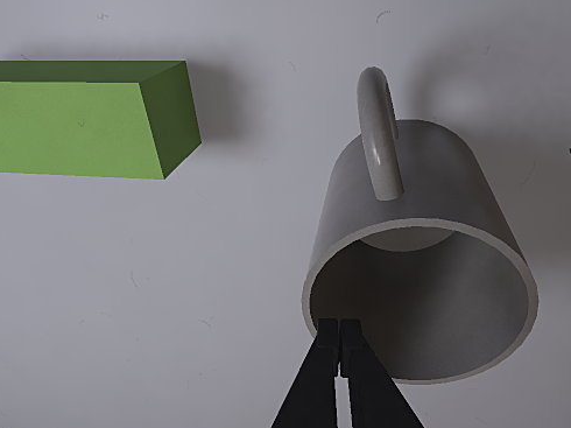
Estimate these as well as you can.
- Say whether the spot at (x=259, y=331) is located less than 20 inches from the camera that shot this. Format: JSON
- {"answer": true}
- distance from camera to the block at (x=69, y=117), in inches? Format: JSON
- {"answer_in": 7.2}
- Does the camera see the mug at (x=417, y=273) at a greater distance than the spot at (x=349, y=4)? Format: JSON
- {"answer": true}
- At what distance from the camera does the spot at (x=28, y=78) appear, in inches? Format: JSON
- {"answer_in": 7.2}
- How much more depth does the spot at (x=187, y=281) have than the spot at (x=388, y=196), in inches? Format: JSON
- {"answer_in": 6.3}
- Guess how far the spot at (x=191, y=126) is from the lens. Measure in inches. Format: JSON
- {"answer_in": 8.5}
